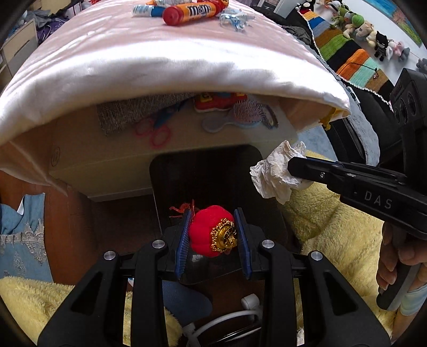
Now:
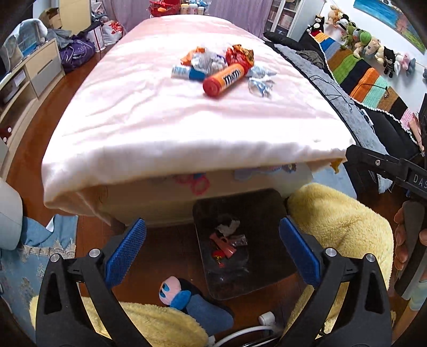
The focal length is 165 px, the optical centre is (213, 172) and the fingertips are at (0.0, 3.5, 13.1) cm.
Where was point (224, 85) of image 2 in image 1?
[188, 14]
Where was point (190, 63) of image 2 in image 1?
[154, 3]
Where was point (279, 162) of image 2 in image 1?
[253, 91]
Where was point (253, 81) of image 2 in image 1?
[224, 15]
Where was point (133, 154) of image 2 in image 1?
[62, 79]
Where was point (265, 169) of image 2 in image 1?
[240, 119]
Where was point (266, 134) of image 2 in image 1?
[235, 57]
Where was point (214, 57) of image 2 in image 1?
out of view
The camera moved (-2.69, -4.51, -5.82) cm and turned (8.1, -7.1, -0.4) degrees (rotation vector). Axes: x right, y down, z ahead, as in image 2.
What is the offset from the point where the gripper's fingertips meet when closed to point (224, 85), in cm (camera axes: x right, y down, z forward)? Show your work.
In image 1: (188, 14)
Lens distortion: too large to triangulate
Estimated depth ≈ 20.7 cm
Right of the camera ≈ 1.4 cm
Down from the camera ≈ -12.1 cm
From the fingertips = (right, down, depth) − fingertips = (1.4, -12.1, 20.7) − (0.0, 3.5, 13.1) = (1.4, -15.6, 7.6) cm
Would closing now pinch that exact spot? no
